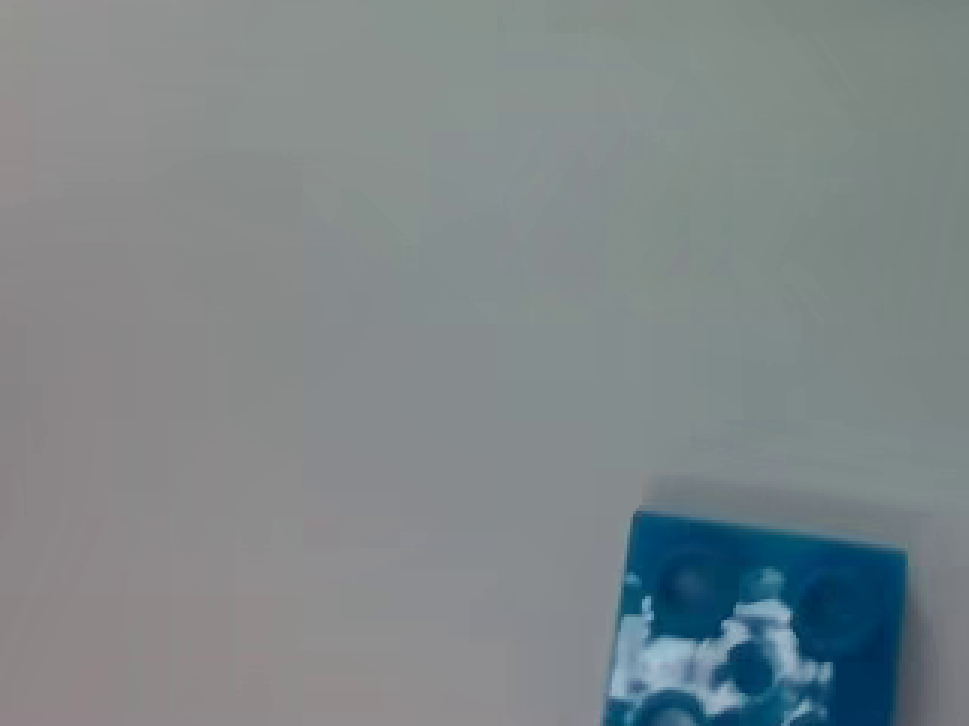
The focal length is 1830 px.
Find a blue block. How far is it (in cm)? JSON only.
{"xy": [752, 667], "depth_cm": 19.9}
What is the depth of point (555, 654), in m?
0.206
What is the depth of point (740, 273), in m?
0.220
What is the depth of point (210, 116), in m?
0.228
